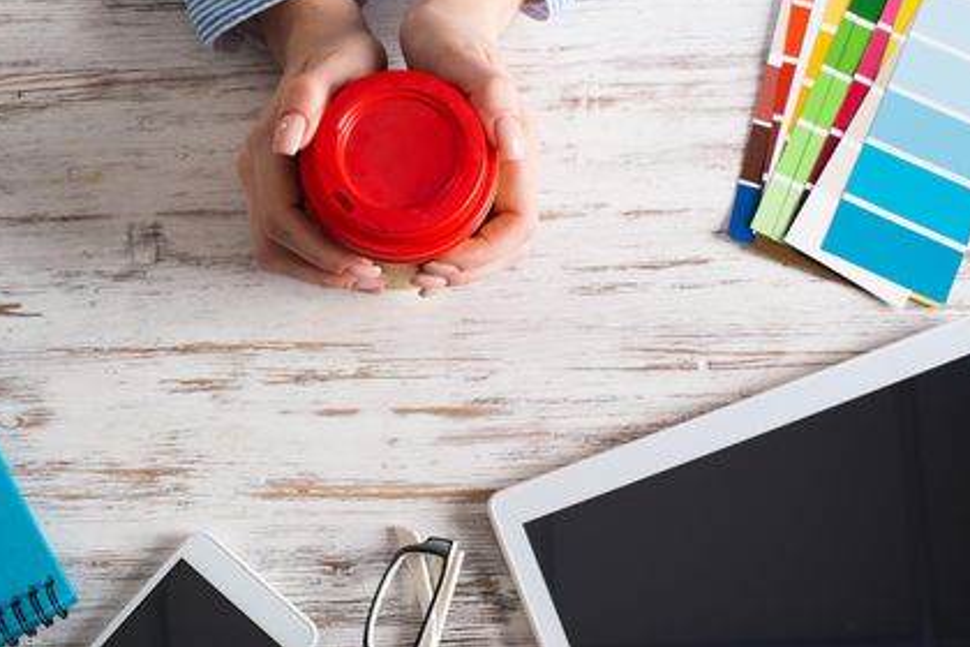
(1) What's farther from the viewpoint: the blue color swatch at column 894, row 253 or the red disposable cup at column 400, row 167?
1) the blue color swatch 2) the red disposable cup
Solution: 1
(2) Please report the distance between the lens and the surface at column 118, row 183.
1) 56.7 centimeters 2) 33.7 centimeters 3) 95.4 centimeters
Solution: 3
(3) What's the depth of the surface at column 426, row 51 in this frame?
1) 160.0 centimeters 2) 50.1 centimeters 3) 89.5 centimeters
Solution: 3
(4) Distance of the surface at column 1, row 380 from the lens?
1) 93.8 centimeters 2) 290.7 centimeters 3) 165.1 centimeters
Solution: 1
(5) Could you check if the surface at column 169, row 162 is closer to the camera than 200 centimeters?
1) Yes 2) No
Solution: 1
